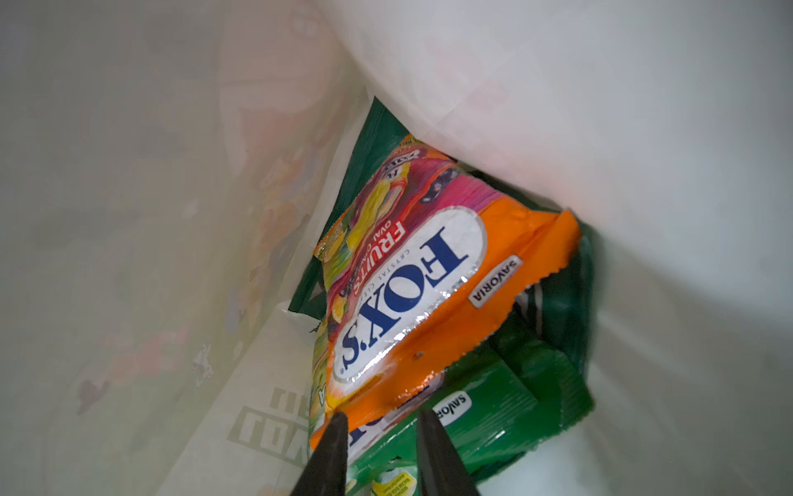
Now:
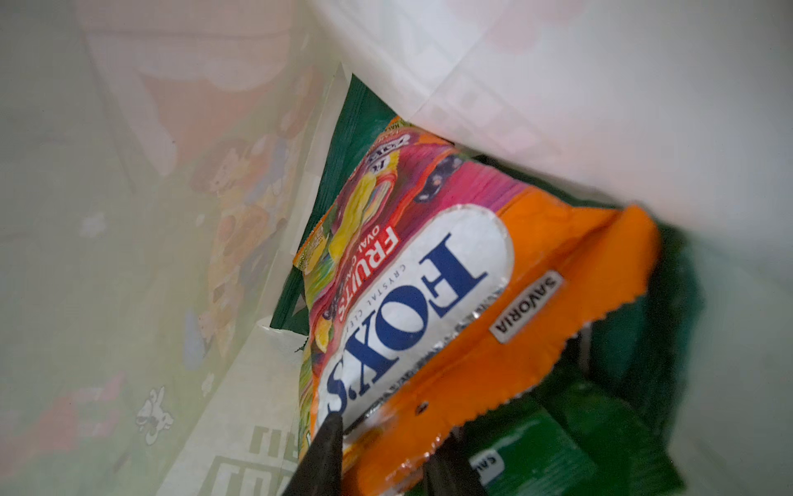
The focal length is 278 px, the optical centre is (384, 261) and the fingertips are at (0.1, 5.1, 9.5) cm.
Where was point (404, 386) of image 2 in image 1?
[404, 339]
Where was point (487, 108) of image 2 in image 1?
[473, 139]
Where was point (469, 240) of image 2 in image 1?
[457, 232]
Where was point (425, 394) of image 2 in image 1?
[420, 346]
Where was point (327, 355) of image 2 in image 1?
[342, 323]
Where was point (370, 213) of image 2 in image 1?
[384, 211]
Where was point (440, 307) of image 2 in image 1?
[433, 280]
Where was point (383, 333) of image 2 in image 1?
[390, 299]
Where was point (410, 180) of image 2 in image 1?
[417, 186]
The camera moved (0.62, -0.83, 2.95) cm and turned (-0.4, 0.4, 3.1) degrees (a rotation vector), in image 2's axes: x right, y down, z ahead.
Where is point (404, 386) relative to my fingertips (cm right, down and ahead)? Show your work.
In image 1: (404, 339)
Lens distortion: small
Corrected for the turn = (404, 339) rotated by (0.4, -0.4, -3.1) degrees = (406, 336)
Shift in y = 336 - 386 = -50 px
Pixels from centre = 336 - 261 = 75 px
Depth = (focal length · move down - pixels from centre · move ahead) / shift = (278 · (-0.83) - 75 · 2.95) / (-50) = (-230.74 - 221.25) / (-50) = -451.99 / (-50) = 9.0 cm
Right of the camera ≈ 0.7 cm
Down from the camera ≈ 3.8 cm
From the fingertips = (right, down, depth) - fingertips = (0.7, 3.8, 9.0) - (0.1, 5.1, 9.5) = (0.6, -1.3, -0.5) cm
If I closed now, would that point be between the fingertips? maybe
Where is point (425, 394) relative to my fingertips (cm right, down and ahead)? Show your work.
In image 1: (420, 346)
Lens distortion: small
Corrected for the turn = (420, 346) rotated by (0.4, -0.4, -3.1) degrees = (422, 342)
Shift in y = 342 - 394 = -52 px
Pixels from centre = 342 - 261 = 81 px
Depth = (focal length · move down - pixels from centre · move ahead) / shift = (278 · (-0.83) - 81 · 2.95) / (-52) = (-230.74 - 238.95) / (-52) = -469.69 / (-52) = 9.0 cm
Right of the camera ≈ 1.3 cm
Down from the camera ≈ 4.0 cm
From the fingertips = (right, down, depth) - fingertips = (1.3, 4.0, 9.0) - (0.1, 5.1, 9.5) = (1.2, -1.1, -0.5) cm
If I closed now, would that point be between the fingertips? maybe
